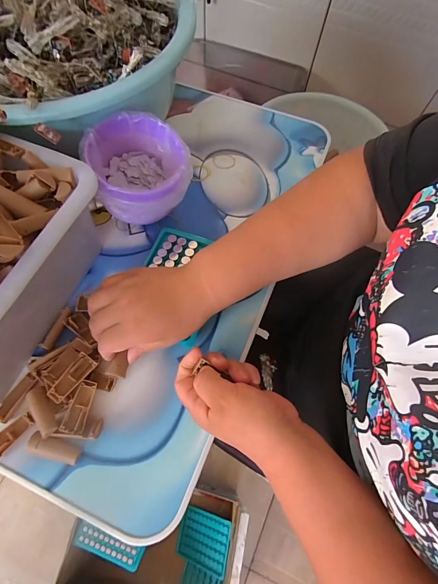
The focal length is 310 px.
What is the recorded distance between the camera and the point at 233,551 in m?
0.591

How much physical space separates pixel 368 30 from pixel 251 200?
87.7cm

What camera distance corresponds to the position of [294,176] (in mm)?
451

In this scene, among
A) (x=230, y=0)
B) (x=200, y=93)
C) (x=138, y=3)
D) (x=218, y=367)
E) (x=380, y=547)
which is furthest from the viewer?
(x=230, y=0)

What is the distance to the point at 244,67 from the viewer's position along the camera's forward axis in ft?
3.634

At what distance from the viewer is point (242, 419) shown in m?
0.236

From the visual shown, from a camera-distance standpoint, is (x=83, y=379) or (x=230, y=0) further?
(x=230, y=0)

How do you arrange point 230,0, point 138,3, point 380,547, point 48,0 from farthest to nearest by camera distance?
1. point 230,0
2. point 138,3
3. point 48,0
4. point 380,547

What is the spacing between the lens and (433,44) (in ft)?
2.856

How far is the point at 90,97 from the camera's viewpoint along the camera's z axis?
32.2 centimetres

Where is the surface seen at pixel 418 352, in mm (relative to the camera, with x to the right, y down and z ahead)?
(136, 41, 210)

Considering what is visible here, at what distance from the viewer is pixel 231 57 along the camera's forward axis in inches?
43.85

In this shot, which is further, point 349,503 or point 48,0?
point 48,0

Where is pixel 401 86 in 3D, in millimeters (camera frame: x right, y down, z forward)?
(567, -641, 960)

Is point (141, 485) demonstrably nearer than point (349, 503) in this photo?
No

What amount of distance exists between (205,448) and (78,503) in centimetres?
12.6

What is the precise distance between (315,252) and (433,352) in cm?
14.3

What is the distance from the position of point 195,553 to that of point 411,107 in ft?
4.449

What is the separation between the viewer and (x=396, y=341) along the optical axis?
0.725 feet

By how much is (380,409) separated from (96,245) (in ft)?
1.144

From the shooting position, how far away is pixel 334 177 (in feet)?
0.937

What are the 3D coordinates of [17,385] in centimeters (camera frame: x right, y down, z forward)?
(-21.3, 9.9, 32.5)

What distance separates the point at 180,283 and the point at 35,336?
17.9 centimetres
